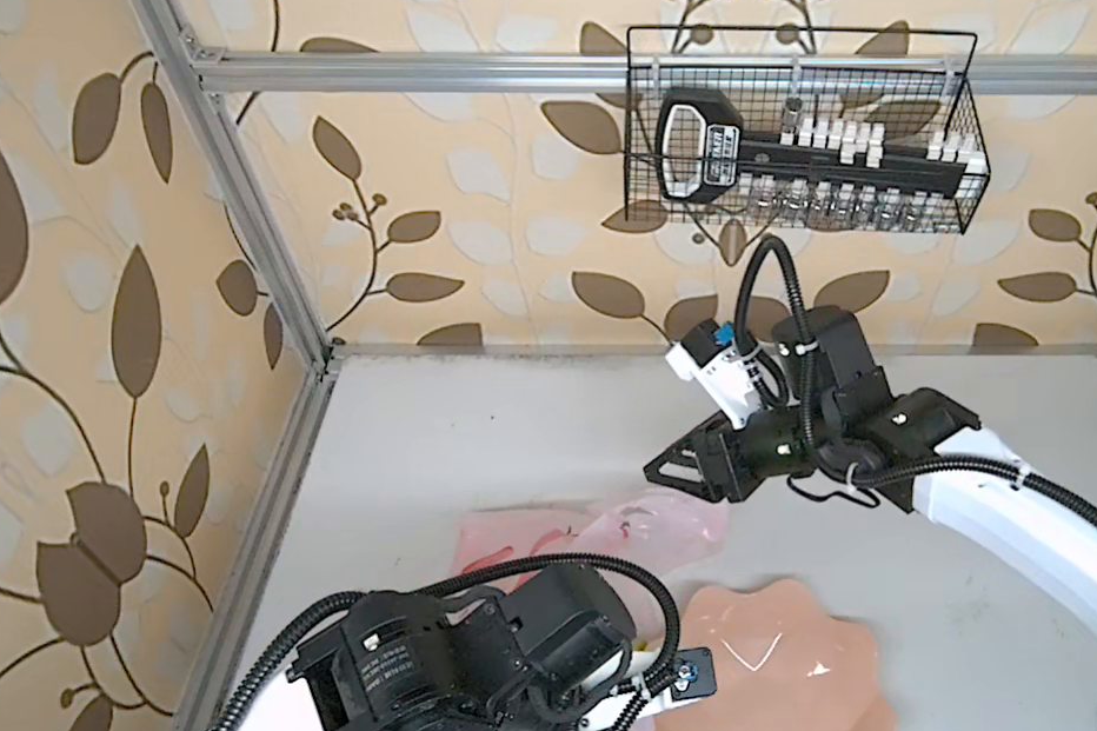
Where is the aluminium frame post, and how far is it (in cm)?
(233, 146), 100.6 cm
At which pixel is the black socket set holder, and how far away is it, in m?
(705, 152), 0.857 m
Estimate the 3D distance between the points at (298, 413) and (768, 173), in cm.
75.9
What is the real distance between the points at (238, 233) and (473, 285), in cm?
29.1
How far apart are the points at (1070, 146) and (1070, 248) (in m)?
0.163
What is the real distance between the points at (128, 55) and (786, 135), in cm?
67.0
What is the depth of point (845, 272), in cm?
116.8
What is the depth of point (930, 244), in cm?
113.4
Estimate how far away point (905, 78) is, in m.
0.917
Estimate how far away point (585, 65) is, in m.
0.927
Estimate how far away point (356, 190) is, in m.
1.071
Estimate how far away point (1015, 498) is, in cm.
55.5
